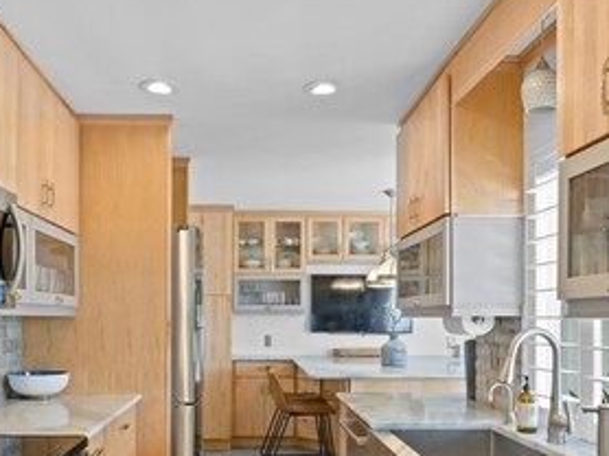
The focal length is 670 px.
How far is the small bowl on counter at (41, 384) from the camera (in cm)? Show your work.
Endpoints: (6, 384), (68, 384)
Actual size ≈ 30.3 cm
Apparent size = 68 − 6 = 62 px
Distance from the camera = focal length × actual size / apparent size = 670 × 30.3 / 62 = 327.4 cm
